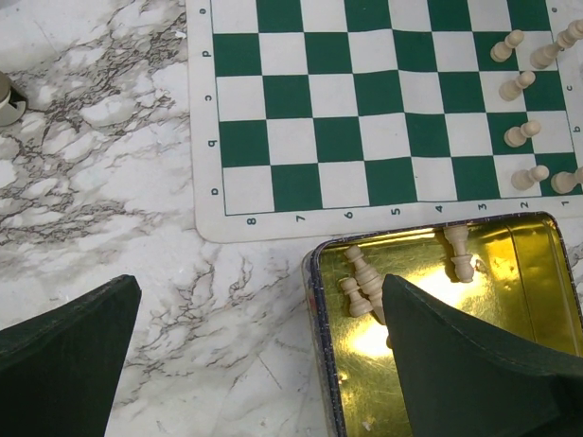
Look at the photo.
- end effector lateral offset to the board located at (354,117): 6.9 cm right
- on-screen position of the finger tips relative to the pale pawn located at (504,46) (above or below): below
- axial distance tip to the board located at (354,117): 19.8 cm
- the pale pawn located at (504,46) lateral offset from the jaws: 19.7 cm right
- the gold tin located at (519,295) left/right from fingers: 19.4 cm right
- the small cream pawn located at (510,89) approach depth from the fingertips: 22.3 cm
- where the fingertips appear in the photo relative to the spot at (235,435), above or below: above
